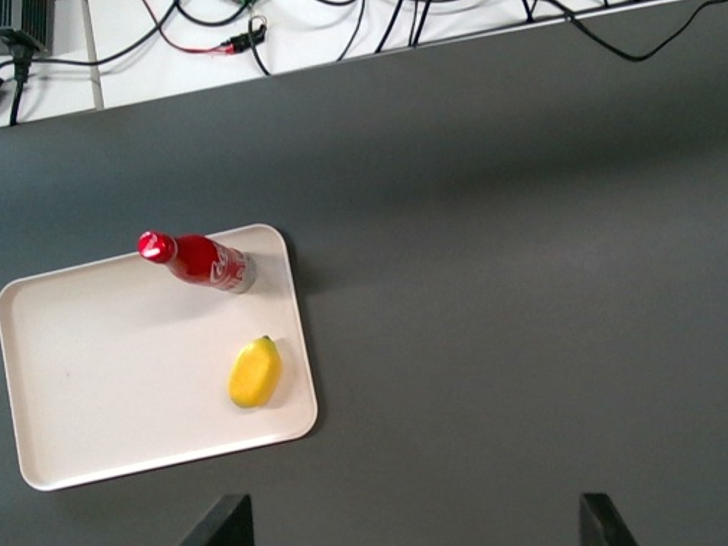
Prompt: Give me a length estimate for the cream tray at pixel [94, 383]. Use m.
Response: 0.379 metres

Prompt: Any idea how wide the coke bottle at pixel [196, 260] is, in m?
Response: 0.050 metres

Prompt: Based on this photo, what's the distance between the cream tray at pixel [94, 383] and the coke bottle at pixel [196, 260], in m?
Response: 0.279 metres

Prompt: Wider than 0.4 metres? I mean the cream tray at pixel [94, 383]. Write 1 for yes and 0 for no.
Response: 0

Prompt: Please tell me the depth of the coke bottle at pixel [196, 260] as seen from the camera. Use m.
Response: 0.548 metres

